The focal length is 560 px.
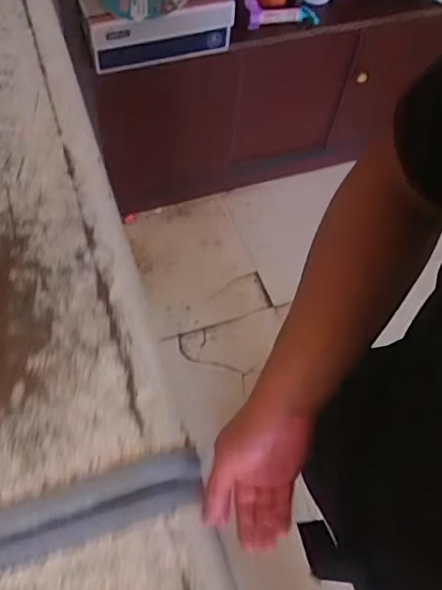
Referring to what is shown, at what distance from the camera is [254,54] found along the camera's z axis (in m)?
1.35

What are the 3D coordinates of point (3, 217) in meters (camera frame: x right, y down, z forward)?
(-0.259, -0.093, 0.656)

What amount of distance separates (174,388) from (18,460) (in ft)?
3.01

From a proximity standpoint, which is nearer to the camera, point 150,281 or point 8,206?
point 8,206

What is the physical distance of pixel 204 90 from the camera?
54.57 inches

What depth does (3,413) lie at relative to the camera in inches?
21.75

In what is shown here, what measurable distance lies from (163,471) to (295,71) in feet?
3.97

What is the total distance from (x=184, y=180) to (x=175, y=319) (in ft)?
1.38

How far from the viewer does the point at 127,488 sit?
535mm

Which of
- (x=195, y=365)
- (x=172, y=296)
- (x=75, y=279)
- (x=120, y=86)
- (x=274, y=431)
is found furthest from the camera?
(x=172, y=296)

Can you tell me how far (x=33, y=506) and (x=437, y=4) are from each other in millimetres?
1559

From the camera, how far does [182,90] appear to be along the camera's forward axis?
135.6 cm

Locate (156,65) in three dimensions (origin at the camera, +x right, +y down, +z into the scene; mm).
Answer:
(-148, -527, 1256)

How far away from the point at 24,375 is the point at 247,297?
1.10 meters

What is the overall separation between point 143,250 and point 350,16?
0.87m

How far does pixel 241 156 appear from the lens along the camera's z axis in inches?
65.44

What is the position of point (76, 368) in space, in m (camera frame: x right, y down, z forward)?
(-0.149, 0.075, 0.574)

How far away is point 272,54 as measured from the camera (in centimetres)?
136.9

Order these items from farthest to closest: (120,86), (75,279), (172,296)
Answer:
(172,296) > (120,86) > (75,279)

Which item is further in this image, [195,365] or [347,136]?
[347,136]

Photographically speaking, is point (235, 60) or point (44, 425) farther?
point (235, 60)

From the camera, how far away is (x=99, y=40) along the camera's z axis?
3.774 ft

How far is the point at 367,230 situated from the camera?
0.51 m
